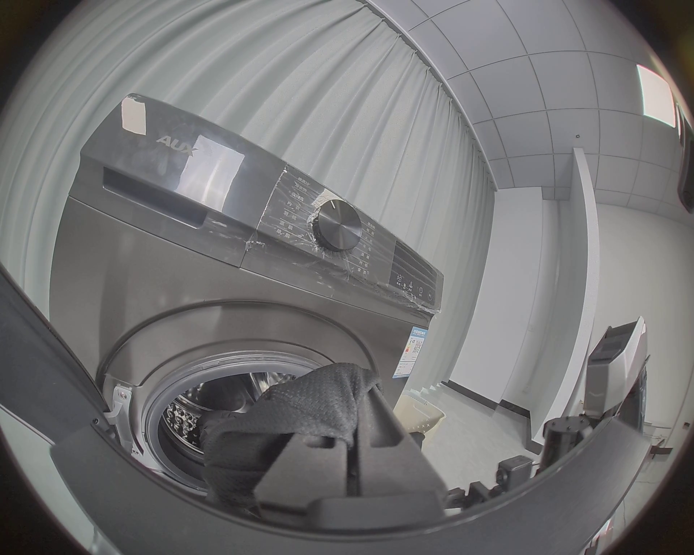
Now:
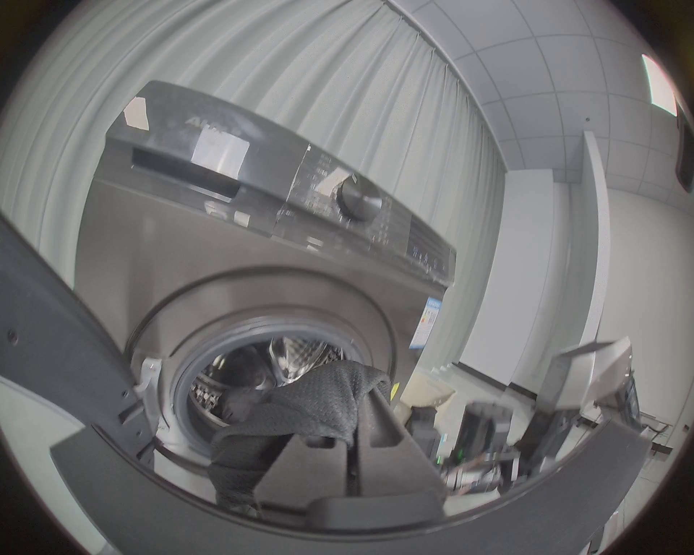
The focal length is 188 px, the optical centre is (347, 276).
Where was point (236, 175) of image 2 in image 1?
[204, 200]
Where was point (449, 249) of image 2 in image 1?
[436, 274]
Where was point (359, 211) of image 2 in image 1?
[336, 240]
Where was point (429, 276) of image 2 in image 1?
[414, 305]
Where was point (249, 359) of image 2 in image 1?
[229, 382]
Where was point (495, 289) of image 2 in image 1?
[484, 307]
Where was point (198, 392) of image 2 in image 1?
[177, 413]
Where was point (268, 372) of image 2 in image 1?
[248, 396]
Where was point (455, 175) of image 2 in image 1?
[445, 195]
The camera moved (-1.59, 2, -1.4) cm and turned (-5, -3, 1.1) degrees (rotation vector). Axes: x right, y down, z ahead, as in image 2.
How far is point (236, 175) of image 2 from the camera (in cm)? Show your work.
In image 1: (204, 200)
Lens distortion: too large to triangulate
Depth ≈ 14.7 cm
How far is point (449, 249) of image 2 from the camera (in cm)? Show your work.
In image 1: (436, 274)
Lens distortion: too large to triangulate
Depth ≈ 37.2 cm
